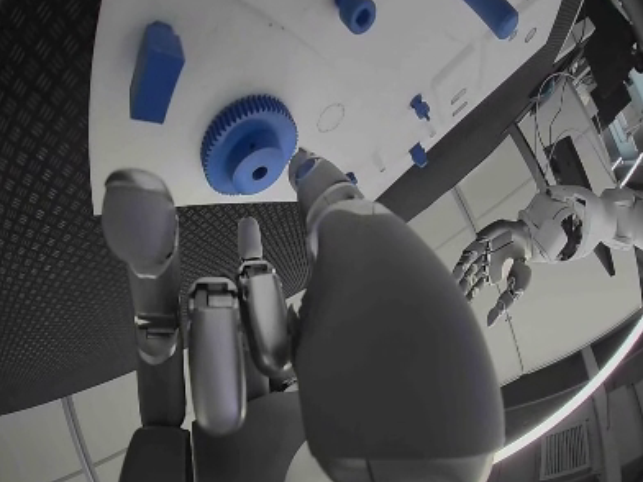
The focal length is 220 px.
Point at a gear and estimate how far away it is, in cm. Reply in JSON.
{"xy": [250, 141], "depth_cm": 11.1}
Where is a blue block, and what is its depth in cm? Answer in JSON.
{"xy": [158, 72], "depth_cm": 4.9}
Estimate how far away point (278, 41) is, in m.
0.085
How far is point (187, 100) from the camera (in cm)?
8.6
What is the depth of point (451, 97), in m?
0.190
